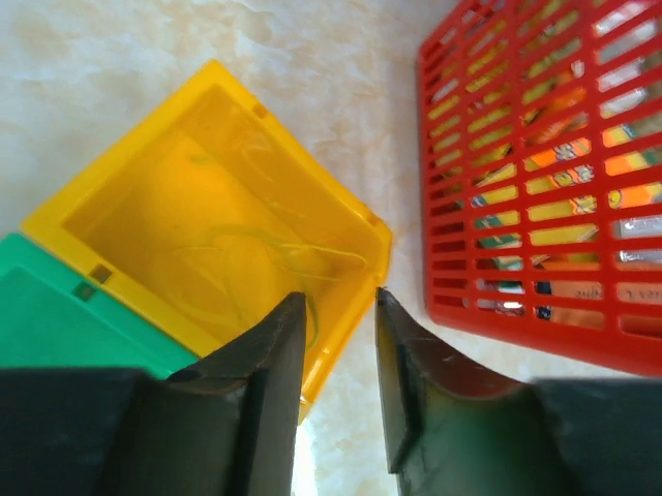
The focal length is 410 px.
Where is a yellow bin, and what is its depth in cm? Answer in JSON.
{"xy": [208, 216], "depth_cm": 26.8}
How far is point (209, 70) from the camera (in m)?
0.20
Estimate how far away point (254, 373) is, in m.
0.08
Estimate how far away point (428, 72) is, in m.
0.36
